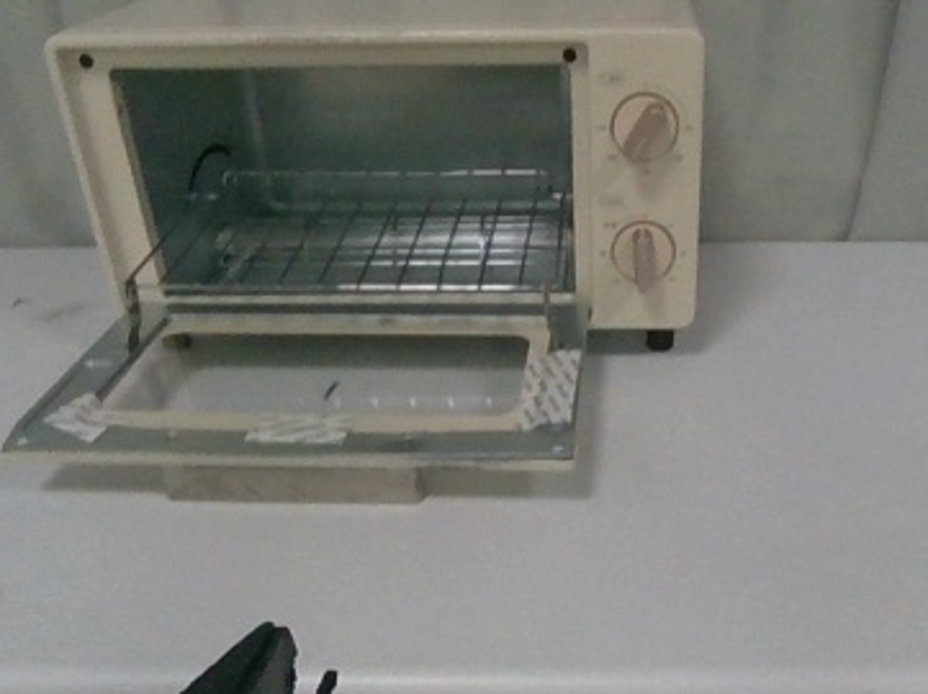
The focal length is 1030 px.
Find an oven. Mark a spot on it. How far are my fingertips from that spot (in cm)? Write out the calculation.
Where the fingertips would meet: at (665, 630), depth ≈ 10.0 cm
Oven: at (374, 196), depth ≈ 74.8 cm
Forward = object depth − fingertip depth = 74.8 − 10.0 = 64.8 cm
Right of the fingertips ≈ -16.2 cm
Down from the fingertips ≈ -17.2 cm
Total distance = √(forward² + right² + down²) = √(64.8² + (-16.2)² + (-17.2)²) = 69.0 cm
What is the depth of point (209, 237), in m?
0.699
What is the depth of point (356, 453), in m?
0.506
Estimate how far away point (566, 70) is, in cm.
63.5
